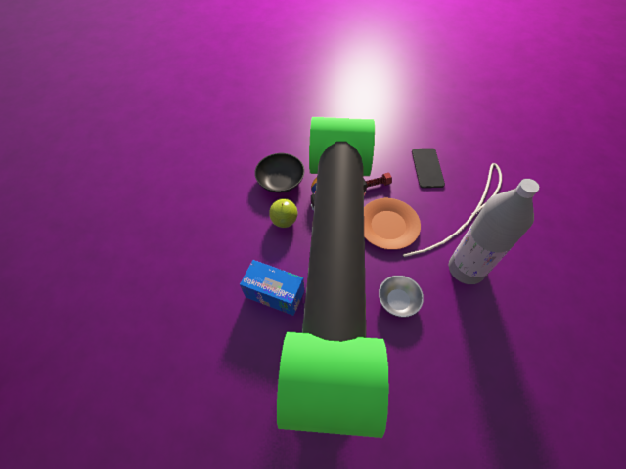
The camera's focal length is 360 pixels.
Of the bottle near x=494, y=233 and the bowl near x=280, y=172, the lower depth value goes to the bottle.
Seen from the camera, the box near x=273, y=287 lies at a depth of 78.5 cm.
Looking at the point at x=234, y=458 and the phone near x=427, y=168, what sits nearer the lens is the point at x=234, y=458.
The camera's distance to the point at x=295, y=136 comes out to 113.2 cm.
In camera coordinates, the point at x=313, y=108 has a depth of 119.8 cm.
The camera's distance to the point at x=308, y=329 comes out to 38.7 cm.
